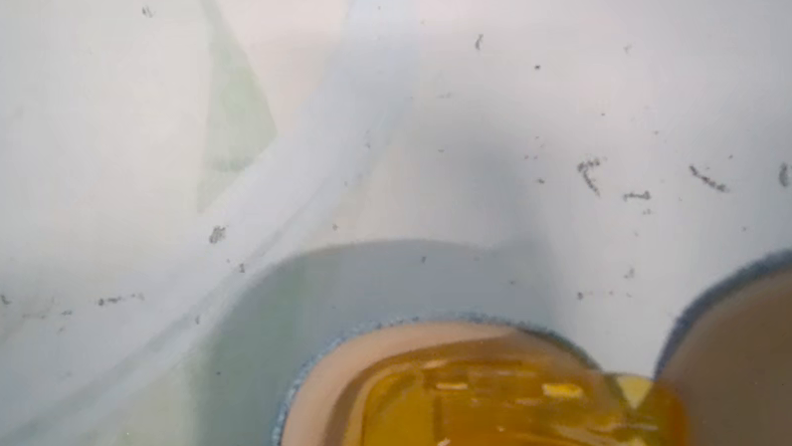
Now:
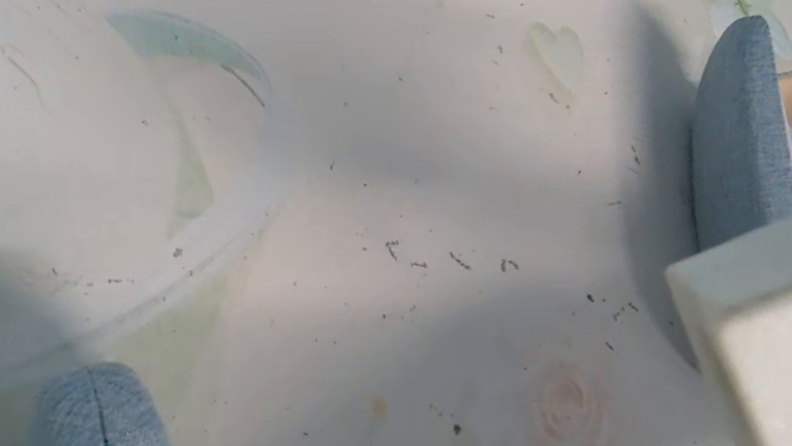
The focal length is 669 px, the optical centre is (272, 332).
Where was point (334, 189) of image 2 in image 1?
[484, 83]
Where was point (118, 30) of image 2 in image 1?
out of view
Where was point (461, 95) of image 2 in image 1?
out of view
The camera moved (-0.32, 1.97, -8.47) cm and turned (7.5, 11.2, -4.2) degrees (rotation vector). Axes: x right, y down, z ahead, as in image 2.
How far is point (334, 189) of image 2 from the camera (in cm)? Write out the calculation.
Same point in image 1: (484, 83)
Lens distortion: small, but non-square pixels can throw off triangulation
Estimated depth ≈ 23.1 cm
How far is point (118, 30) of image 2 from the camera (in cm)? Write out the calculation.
Same point in image 1: out of view, so can't triangulate
Estimated depth ≈ 20.7 cm
